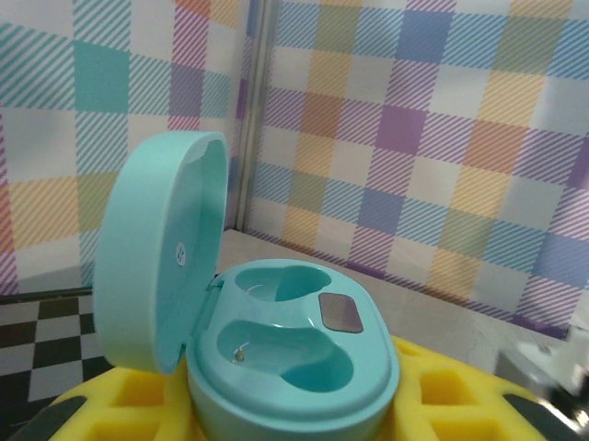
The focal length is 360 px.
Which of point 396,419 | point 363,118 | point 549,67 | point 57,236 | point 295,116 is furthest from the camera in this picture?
point 295,116

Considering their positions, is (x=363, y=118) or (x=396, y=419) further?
(x=363, y=118)

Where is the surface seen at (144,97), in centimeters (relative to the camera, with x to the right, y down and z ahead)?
(-23.1, -19.9, 57.6)

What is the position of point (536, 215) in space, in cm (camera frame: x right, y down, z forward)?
(46.1, -1.2, 66.9)

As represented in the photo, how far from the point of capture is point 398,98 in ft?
2.383

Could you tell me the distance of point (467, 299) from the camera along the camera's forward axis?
0.750m

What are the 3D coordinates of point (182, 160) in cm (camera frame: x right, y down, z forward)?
(-1.7, -1.0, 5.7)

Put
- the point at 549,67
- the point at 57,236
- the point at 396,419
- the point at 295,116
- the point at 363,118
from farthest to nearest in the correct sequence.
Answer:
the point at 295,116
the point at 363,118
the point at 549,67
the point at 57,236
the point at 396,419

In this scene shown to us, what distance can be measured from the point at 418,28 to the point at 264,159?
1.395ft

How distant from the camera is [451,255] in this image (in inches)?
29.39

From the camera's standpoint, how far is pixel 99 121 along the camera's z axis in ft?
1.690

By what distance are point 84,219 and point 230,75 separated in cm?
42.3

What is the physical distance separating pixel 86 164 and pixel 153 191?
21.22 inches

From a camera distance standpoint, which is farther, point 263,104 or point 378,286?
point 263,104

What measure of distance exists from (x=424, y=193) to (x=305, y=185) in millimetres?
267

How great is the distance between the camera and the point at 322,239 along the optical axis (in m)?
0.863

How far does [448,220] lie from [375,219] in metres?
0.148

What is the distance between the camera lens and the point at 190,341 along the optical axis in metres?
0.068

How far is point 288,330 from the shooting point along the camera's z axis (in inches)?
2.79

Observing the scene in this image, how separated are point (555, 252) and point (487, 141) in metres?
0.242

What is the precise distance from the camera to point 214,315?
0.073 metres

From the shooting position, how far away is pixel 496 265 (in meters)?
0.713

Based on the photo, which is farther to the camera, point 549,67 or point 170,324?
point 549,67
